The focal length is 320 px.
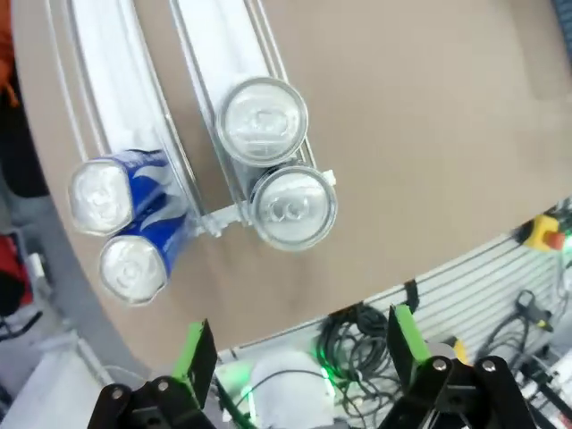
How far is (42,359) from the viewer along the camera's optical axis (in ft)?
4.116

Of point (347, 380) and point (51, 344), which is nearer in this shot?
point (347, 380)

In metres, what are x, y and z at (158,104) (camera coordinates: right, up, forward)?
(-0.137, 0.130, 0.294)

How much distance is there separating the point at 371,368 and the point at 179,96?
1.792 ft

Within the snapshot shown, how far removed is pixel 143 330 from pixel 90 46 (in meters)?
0.342

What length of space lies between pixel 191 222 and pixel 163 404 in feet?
0.865

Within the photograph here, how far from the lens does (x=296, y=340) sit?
0.552 metres

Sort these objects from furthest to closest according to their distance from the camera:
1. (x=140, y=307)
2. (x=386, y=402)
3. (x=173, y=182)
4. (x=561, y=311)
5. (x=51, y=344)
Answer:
(x=51, y=344) > (x=561, y=311) > (x=386, y=402) > (x=140, y=307) > (x=173, y=182)

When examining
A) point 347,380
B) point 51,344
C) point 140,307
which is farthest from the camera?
point 51,344

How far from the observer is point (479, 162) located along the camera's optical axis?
0.378m

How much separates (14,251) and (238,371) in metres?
1.129

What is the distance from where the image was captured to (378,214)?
0.374 metres

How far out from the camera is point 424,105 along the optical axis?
1.130 feet

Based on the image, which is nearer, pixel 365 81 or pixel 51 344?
pixel 365 81

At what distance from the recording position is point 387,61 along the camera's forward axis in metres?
0.323

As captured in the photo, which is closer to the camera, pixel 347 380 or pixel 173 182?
pixel 173 182

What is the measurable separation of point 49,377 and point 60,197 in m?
1.382

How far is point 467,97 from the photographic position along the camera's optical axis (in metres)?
0.350

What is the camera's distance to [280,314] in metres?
0.390

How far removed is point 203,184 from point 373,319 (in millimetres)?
387

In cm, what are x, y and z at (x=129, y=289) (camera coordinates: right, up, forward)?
(-11.5, -4.0, 20.4)

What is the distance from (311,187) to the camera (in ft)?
0.650

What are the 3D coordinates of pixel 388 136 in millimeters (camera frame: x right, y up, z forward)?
(110, 109, 349)
